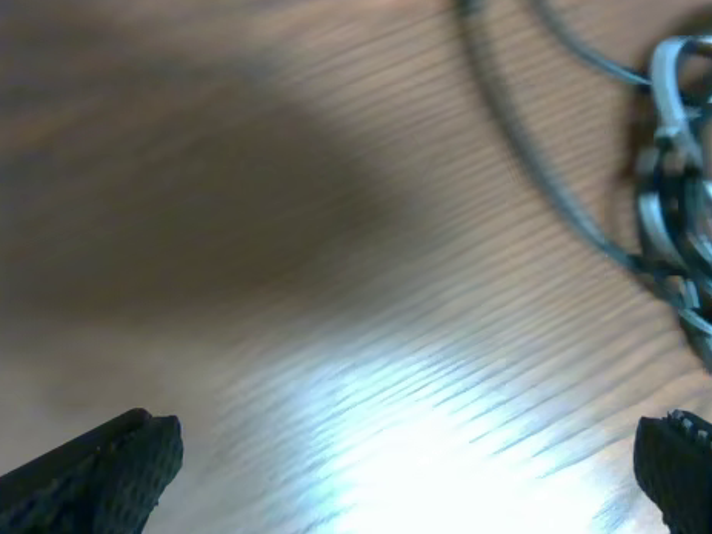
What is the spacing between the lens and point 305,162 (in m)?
0.167

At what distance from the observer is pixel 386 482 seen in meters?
0.169

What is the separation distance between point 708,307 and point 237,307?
0.555 ft

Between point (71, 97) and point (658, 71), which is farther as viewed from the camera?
point (658, 71)

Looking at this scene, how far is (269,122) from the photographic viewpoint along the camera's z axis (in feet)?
0.543

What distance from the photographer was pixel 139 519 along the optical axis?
3.57 inches

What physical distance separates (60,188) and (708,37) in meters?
0.241

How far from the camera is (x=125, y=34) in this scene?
6.29 inches

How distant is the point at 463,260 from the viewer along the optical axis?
0.571 ft

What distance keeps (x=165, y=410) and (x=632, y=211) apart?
180 mm

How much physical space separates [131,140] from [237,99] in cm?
3.4

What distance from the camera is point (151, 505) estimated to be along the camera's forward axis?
0.095m

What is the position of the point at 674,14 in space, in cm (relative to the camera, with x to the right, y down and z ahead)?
(13.1, -10.4, 18.9)

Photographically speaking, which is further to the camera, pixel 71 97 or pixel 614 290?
pixel 614 290

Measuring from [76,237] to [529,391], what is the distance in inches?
6.17

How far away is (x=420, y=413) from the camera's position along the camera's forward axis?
6.73 inches

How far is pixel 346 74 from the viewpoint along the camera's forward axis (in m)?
0.169

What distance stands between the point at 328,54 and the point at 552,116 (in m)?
0.085

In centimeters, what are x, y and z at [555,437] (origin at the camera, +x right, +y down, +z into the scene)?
(7.4, 6.3, 17.8)

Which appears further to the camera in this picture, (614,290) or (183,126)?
(614,290)

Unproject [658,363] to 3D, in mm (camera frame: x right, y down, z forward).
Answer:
(120, 38, 185)
